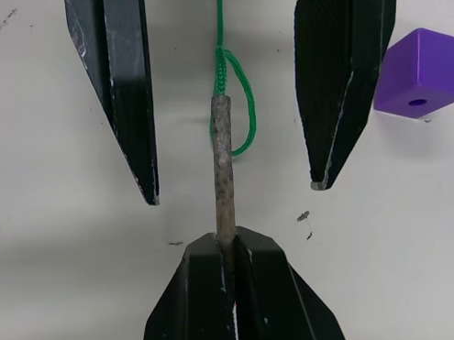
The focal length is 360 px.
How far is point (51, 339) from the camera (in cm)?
13.8
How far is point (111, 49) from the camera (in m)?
0.073
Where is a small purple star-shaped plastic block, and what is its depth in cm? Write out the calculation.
Pixel: (422, 80)
Edges: (415, 118), (434, 32)
Apparent size = sqrt((434 - 415)**2 + (118 - 32)**2) = 88 px
Physical size ~ 4.2 cm
Distance = focal length * physical size / apparent size = 360 * 4.2 / 88 = 17.2 cm
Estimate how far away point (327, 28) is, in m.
0.086
